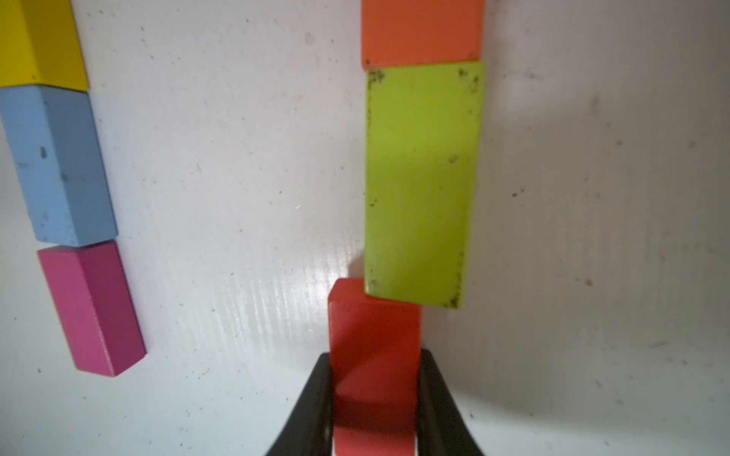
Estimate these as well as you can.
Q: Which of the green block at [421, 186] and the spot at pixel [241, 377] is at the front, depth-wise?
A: The green block at [421, 186] is nearer.
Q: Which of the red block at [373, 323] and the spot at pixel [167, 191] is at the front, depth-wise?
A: The red block at [373, 323] is nearer.
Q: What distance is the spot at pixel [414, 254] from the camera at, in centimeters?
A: That's 7.5 centimeters.
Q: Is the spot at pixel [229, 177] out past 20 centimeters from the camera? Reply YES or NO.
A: NO
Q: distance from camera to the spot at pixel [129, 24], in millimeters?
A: It's about 98 millimeters away.
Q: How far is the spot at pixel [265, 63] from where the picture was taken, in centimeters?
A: The spot at pixel [265, 63] sits about 8.9 centimeters away.
